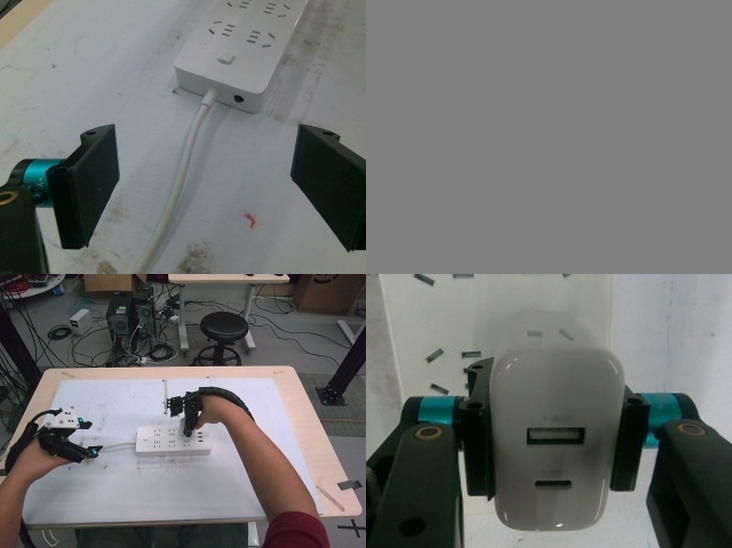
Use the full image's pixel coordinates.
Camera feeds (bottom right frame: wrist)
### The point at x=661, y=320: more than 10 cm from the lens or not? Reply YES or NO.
YES

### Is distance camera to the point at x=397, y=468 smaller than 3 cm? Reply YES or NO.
NO

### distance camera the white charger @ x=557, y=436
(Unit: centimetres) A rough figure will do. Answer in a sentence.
The white charger @ x=557, y=436 appears at a camera distance of 8 cm.

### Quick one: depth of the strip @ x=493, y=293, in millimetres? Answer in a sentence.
Along the camera's viewing axis, the strip @ x=493, y=293 is 111 mm out.

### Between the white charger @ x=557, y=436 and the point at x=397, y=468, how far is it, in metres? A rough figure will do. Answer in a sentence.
A string stretched from the point at x=397, y=468 to the white charger @ x=557, y=436 would measure 0.04 m.

